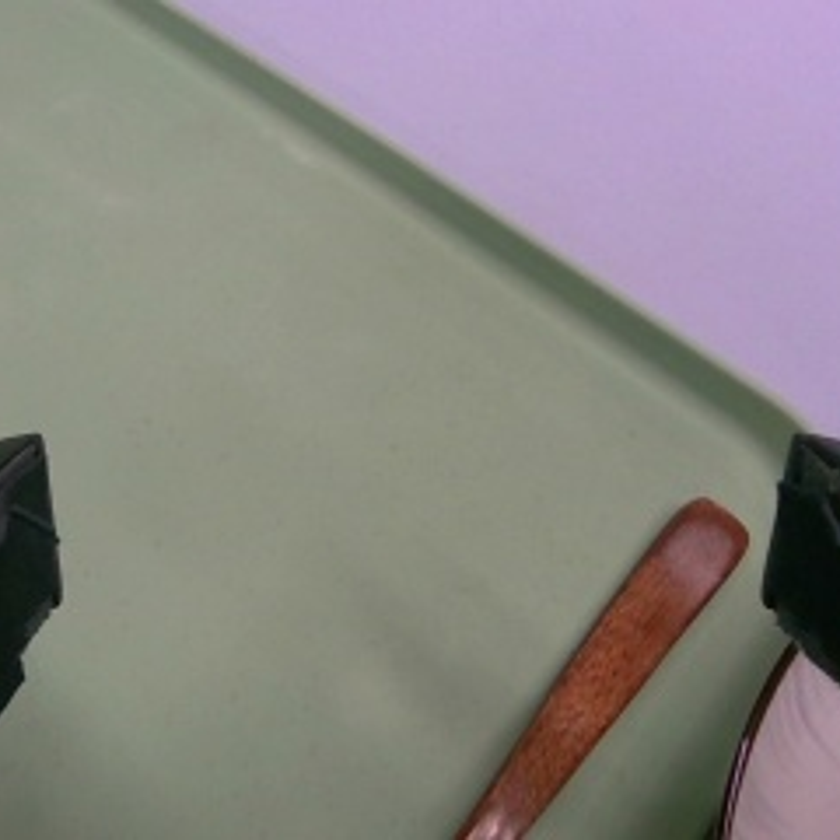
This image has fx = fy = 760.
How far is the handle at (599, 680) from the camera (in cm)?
15.2
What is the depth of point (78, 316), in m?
0.201
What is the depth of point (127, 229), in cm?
21.5
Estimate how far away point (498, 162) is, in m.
0.234
